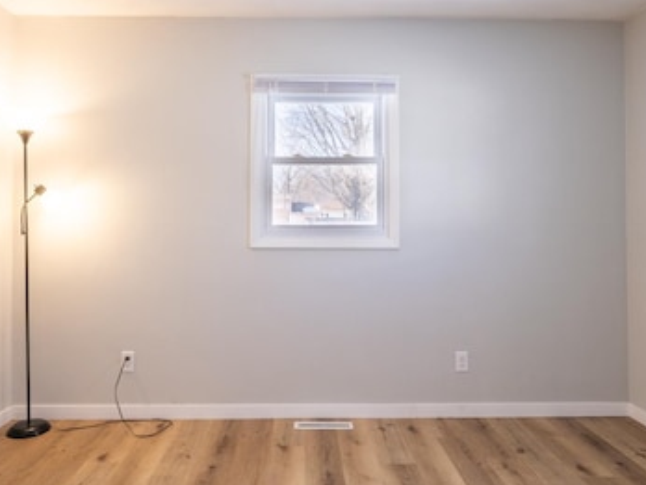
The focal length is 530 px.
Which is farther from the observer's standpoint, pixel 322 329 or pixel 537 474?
pixel 322 329

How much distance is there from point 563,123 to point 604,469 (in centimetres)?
196

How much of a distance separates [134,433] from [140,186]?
1435mm

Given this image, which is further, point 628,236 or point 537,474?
point 628,236

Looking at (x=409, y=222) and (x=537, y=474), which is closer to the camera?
(x=537, y=474)

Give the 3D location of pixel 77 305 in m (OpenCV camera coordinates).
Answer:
(-1.50, 0.37, 3.25)

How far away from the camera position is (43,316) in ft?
10.7

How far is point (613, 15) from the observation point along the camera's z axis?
3235 millimetres

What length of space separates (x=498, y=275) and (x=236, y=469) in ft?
6.19

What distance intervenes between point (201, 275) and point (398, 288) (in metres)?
1.22

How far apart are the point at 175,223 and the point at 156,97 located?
79 cm

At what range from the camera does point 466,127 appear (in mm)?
3325

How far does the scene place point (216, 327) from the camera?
10.8 feet

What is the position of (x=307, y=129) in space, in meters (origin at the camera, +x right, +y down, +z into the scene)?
(-0.10, -0.73, 3.36)

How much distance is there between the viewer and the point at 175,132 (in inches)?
127

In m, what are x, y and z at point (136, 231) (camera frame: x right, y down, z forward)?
(-1.15, -0.08, 3.24)

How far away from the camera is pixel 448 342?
11.0 ft

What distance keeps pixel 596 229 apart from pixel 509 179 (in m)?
0.63

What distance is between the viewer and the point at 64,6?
9.95 feet

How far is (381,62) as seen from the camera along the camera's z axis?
3281 millimetres

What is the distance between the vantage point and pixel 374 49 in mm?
3277
